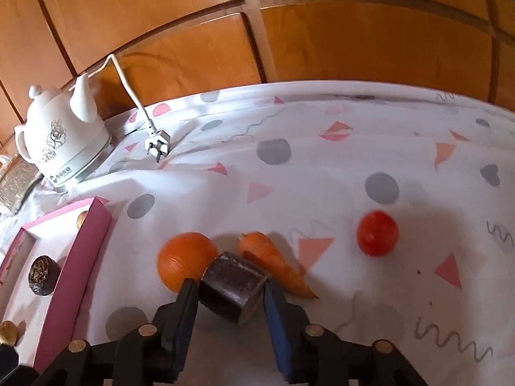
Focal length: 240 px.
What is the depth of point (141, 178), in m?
0.24
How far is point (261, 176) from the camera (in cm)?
20.5
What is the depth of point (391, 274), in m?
0.12
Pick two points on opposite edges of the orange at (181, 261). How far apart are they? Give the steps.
Physical size ≈ 3.9 cm
Edges: (161, 282), (206, 237)
Apparent size = √((206 - 161)² + (282 - 237)²) = 64 px
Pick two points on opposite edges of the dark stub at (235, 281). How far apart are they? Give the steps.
Physical size ≈ 3.3 cm
Edges: (217, 314), (247, 260)
Apparent size = √((247 - 217)² + (314 - 260)²) = 62 px
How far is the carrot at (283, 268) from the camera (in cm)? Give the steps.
Physical size ≈ 5.8 cm
Edges: (241, 235), (315, 293)
Apparent size = √((315 - 241)² + (293 - 235)²) = 94 px
Depth = focal length × physical size / apparent size = 240 × 5.8 / 94 = 14.8 cm
